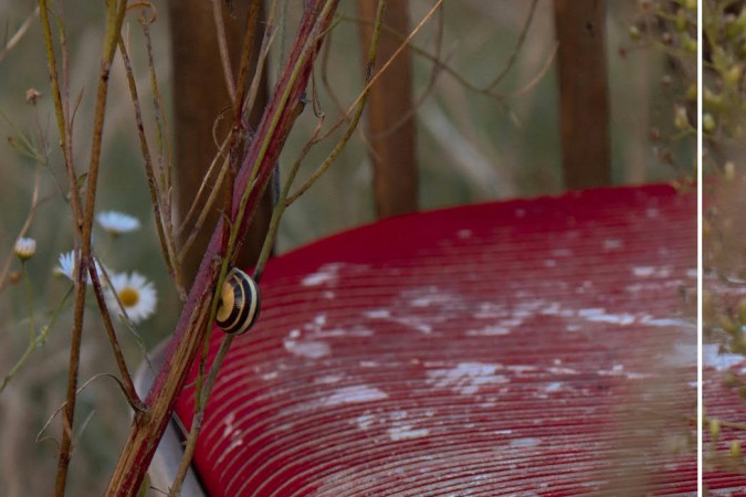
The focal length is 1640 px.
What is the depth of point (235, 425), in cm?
60.3
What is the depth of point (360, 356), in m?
0.656
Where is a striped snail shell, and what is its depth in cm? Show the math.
Pixel: (238, 303)
Endpoints: (233, 334), (242, 272)
Apparent size = sqrt((242 - 233)**2 + (334 - 272)**2) = 63 px
Physical size ~ 1.8 cm
Distance from the camera = focal length * physical size / apparent size = 1640 * 1.8 / 63 = 46.9 cm
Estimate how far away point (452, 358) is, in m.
0.650
